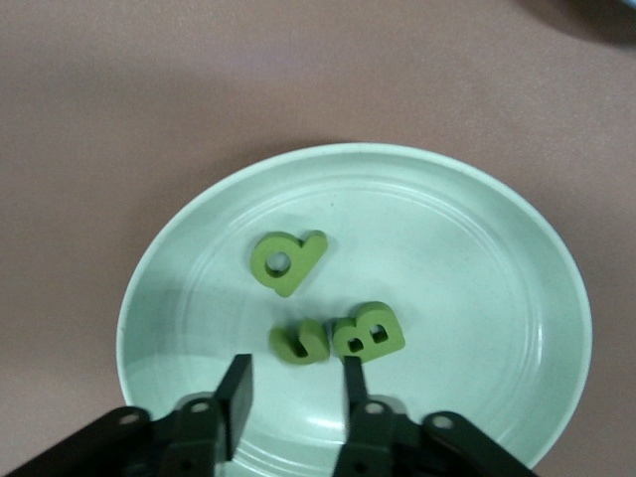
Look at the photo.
What's the straight distance from the pale green round plate at (496, 248) over to pixel (120, 347)? Use a full sentence.
The distance of the pale green round plate at (496, 248) from pixel (120, 347) is about 16 centimeters.
Estimate the camera's range to pixel (319, 382). Use a full sentence.
From where the picture was taken, pixel (319, 382) is about 19 centimeters away.
How far away does pixel (530, 178) sit from the point where this was shot? Use a full sentence.
The photo places pixel (530, 178) at a depth of 16 centimeters.
Let me know the depth of the pale green round plate at (496, 248). Use a full sentence.
By my estimate, the pale green round plate at (496, 248) is 16 centimeters from the camera.
What's the depth to pixel (67, 83)? Use a full sentence.
The depth of pixel (67, 83) is 15 centimeters.
What's the depth of pixel (120, 347) in this frame? Use a full sentence.
The photo places pixel (120, 347) at a depth of 16 centimeters.
